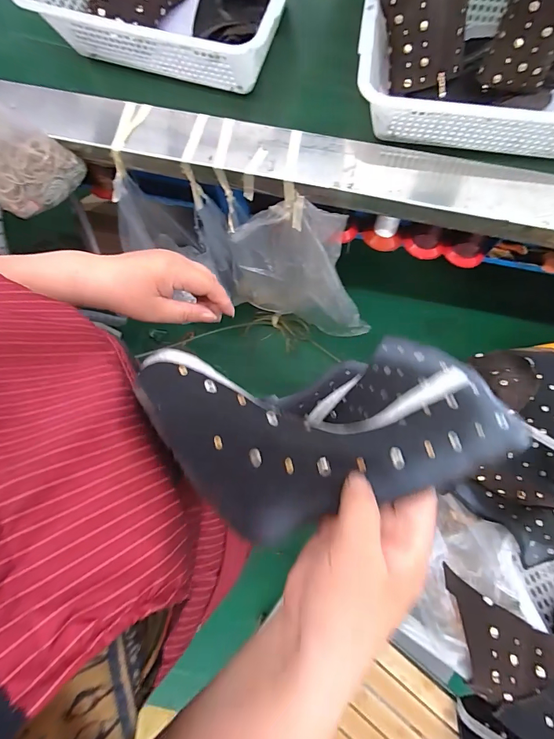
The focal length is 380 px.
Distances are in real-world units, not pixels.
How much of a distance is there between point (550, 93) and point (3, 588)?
2.758 feet

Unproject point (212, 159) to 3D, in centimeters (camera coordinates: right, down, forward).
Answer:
(-9.4, -31.5, 52.7)

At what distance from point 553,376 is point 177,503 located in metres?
0.587

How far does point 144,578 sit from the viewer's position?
0.212 m

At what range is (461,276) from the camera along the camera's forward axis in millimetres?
1102

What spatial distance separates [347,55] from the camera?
0.565 m

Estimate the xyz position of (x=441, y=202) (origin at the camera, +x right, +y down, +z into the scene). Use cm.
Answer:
(23.7, -24.4, 50.4)

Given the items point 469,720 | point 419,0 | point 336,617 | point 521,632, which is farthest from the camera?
point 469,720

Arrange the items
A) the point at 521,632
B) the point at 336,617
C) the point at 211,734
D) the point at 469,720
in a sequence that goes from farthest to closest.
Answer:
the point at 469,720 > the point at 521,632 > the point at 211,734 > the point at 336,617

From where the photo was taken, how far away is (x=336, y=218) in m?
0.594

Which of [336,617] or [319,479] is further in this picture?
[319,479]

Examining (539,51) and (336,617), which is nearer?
(336,617)

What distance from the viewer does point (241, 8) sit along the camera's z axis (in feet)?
1.848

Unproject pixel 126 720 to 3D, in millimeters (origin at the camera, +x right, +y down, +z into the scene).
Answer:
(-65, 150, 190)

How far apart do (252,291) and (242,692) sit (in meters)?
0.740

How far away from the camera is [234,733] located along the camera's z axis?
232 mm

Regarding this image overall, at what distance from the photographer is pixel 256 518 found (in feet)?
0.840

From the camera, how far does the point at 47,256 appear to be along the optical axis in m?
0.340

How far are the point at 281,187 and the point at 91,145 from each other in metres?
0.297

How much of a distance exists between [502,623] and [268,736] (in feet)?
1.520

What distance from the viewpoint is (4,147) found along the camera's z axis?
0.500 meters

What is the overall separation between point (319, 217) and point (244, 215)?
13.9 cm

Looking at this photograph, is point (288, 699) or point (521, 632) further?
point (521, 632)
